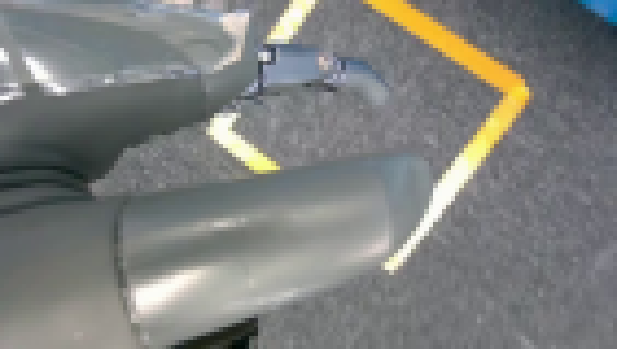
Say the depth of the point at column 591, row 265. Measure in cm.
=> 23.9cm
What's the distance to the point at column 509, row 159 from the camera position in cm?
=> 23.4cm
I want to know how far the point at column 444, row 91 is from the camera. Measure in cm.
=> 23.0cm
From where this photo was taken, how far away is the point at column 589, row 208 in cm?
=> 23.4cm
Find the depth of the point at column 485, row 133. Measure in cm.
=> 23.2cm
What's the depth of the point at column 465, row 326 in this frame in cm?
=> 25.1cm
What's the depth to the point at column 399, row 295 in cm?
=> 25.2cm
